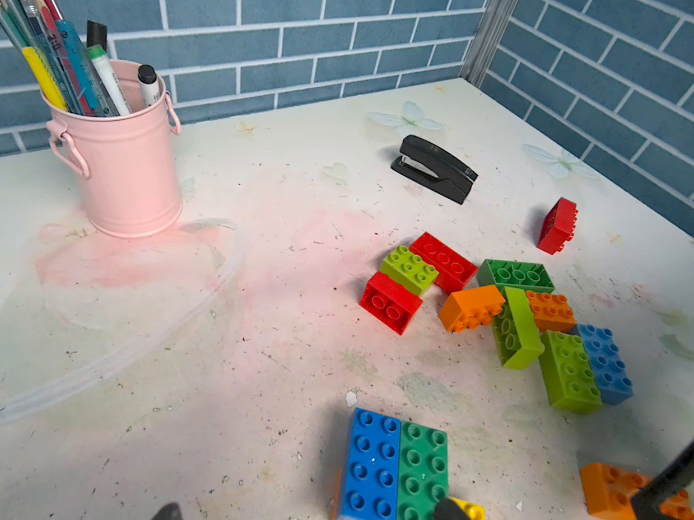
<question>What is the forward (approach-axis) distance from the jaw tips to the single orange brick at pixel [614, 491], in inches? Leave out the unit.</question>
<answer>4.5</answer>
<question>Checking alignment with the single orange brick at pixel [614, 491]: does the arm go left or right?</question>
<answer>right</answer>
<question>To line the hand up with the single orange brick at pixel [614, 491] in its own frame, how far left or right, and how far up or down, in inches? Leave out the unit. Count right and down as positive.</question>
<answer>8.5, 5.9</answer>
